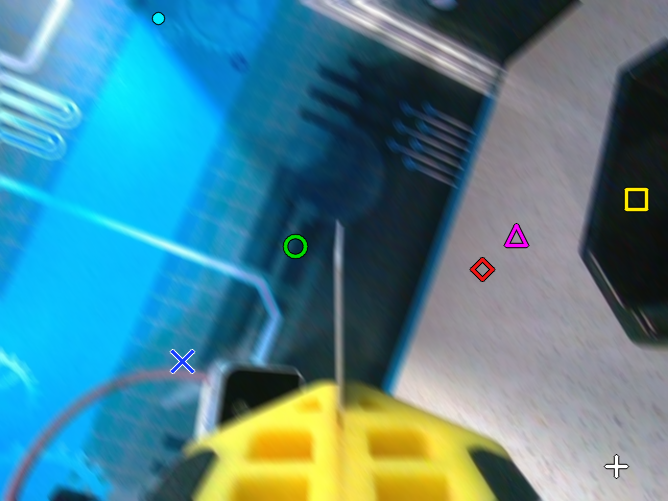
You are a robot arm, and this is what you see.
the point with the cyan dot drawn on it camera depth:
670 mm.
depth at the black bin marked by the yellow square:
253 mm.
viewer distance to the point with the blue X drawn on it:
637 mm.
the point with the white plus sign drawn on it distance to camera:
258 mm.
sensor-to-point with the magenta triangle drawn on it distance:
475 mm.
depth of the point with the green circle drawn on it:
683 mm.
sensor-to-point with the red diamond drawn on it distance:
518 mm.
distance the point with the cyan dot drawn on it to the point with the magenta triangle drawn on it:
655 mm.
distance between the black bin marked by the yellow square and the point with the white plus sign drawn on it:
171 mm.
